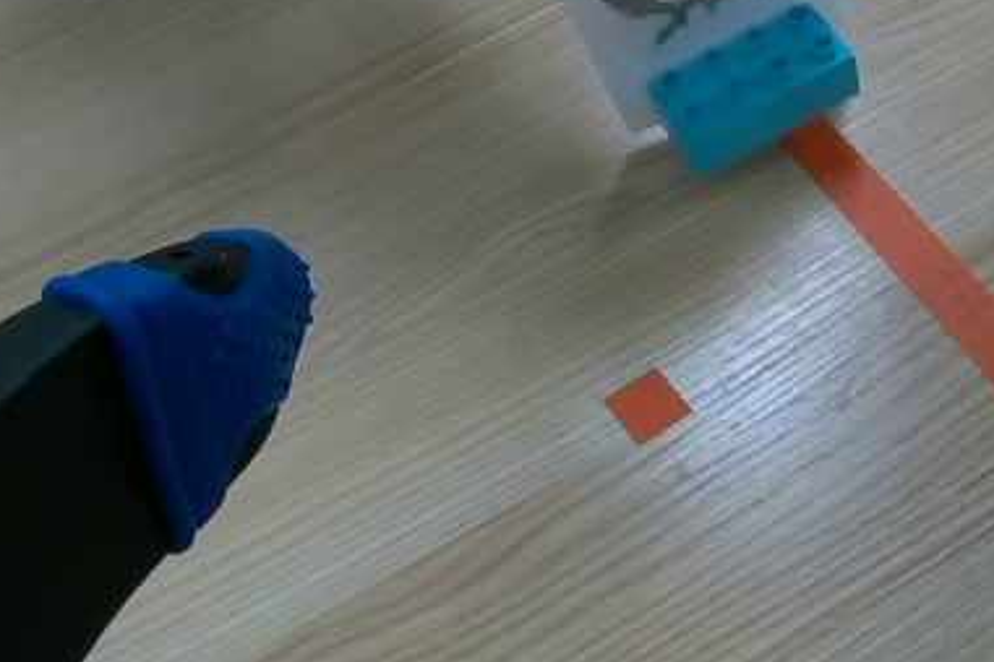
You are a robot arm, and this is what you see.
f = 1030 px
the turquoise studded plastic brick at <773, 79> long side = 6.5 centimetres
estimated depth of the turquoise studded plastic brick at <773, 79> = 34.5 centimetres
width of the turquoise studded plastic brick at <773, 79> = 3.7 centimetres
